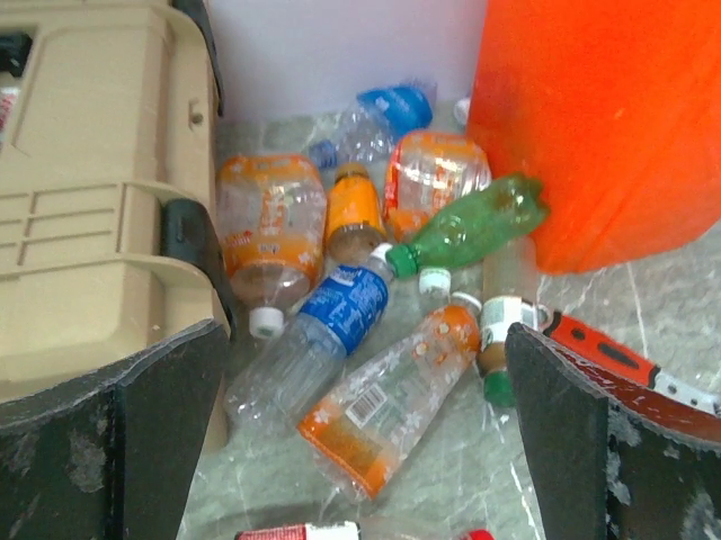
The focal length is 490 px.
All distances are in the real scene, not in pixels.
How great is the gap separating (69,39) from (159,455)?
0.377 m

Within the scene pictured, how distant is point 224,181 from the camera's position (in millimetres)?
500

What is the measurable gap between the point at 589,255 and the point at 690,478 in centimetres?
47.6

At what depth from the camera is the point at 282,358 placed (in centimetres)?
39.8

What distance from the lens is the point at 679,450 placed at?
60 millimetres

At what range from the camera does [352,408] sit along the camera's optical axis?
1.271 feet

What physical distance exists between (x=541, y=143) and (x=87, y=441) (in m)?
0.448

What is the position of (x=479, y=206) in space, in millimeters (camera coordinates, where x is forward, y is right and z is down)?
(440, 109, -58)

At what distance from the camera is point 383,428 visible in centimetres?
39.5

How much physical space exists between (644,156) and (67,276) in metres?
0.394

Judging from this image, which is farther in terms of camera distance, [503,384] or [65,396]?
[503,384]

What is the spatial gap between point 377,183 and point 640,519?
1.663 ft

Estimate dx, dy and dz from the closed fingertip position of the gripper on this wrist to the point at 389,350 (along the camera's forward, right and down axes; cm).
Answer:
(25.7, 2.3, 4.9)

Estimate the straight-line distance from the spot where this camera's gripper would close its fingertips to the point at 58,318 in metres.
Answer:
0.170

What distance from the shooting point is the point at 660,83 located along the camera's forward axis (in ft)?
1.003

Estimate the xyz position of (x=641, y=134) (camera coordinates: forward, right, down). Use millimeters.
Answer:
(341, 204, -98)

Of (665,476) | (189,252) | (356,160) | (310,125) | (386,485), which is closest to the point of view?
(665,476)

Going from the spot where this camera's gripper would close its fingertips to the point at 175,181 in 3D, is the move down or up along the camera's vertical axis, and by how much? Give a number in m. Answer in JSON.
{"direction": "up", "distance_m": 0.077}

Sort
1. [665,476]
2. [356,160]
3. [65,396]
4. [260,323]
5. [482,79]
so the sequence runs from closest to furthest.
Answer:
[665,476] < [65,396] < [260,323] < [482,79] < [356,160]

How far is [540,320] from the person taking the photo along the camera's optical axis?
479 millimetres

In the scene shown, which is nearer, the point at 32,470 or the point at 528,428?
the point at 32,470

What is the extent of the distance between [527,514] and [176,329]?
31.2 cm

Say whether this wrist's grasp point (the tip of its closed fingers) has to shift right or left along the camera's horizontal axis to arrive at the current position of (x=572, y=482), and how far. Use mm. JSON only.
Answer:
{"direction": "right", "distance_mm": 41}

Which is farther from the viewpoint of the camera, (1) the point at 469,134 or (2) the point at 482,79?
(1) the point at 469,134

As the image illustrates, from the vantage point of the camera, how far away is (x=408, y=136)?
54.4 centimetres

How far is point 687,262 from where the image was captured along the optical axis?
531mm

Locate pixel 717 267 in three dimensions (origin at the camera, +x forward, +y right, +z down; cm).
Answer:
(52.7, 40.4, -0.3)
